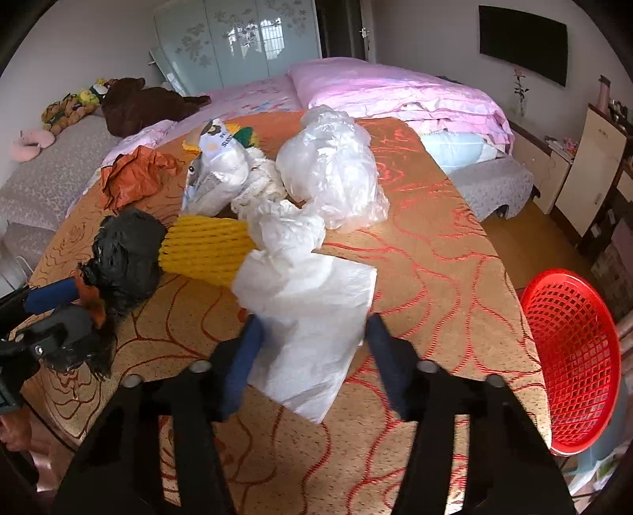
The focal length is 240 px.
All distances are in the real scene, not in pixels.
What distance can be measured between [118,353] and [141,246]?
0.260 ft

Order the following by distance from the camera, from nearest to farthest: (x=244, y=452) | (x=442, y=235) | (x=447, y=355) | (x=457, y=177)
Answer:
(x=244, y=452)
(x=447, y=355)
(x=442, y=235)
(x=457, y=177)

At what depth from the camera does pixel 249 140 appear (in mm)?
230

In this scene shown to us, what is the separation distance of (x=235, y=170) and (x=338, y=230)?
0.081m

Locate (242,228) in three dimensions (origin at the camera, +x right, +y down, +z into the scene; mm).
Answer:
(-46, -21, 151)

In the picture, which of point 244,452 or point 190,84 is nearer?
point 244,452

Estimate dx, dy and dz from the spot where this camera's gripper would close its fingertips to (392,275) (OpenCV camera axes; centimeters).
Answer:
(4.8, -2.8, 1.8)

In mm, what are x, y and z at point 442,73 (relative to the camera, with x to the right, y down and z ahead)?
(1426, -2093, 1818)

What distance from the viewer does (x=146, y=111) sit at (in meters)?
1.018

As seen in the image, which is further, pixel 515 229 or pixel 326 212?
pixel 515 229

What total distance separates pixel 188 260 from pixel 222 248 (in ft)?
0.084

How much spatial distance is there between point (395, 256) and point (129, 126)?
5.317ft

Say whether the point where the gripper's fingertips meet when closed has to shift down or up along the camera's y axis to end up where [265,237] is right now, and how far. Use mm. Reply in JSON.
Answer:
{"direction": "up", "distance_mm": 48}

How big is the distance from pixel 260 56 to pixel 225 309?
3.814 m

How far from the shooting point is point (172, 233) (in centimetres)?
15.2

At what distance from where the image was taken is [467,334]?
114 mm

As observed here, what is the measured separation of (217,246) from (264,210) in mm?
43

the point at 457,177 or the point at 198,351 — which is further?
the point at 457,177

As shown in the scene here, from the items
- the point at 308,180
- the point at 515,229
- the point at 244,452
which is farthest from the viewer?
the point at 515,229

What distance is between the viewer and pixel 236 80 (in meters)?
2.689

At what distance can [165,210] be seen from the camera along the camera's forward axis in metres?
0.219

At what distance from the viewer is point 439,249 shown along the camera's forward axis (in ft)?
0.509

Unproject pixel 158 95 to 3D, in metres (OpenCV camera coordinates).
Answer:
(-1.035, -1.096, 1.076)

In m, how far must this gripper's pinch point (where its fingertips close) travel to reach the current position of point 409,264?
0.073

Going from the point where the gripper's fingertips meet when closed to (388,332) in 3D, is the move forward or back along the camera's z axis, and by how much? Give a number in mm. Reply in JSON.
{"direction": "back", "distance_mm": 31}

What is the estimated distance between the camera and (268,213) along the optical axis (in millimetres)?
126

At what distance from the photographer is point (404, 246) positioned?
161 mm
